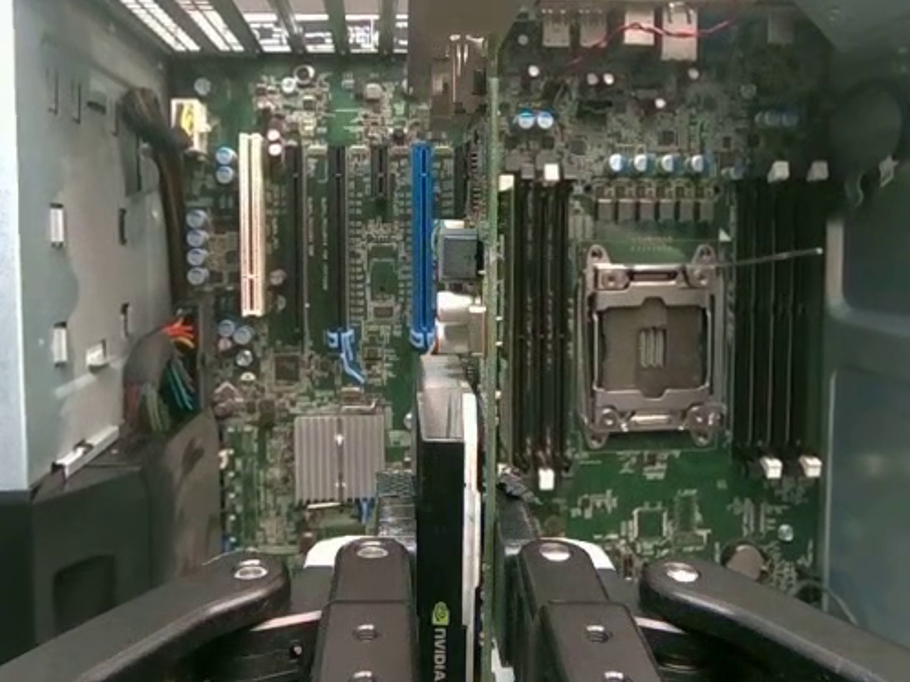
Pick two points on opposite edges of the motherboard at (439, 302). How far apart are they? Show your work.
True size ≈ 30.8 cm
Opposite edges: (207, 302), (819, 302)
Size in pixels = 819 - 207 = 612 px
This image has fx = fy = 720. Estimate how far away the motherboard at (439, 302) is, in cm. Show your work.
Depth = focal length * true size / size in pixels = 720 * 30.8 / 612 = 36.2 cm
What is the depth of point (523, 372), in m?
0.357
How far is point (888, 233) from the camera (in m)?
0.324
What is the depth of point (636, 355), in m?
0.361
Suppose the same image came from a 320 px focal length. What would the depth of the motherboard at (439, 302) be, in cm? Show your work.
Depth = focal length * true size / size in pixels = 320 * 30.8 / 612 = 16.1 cm
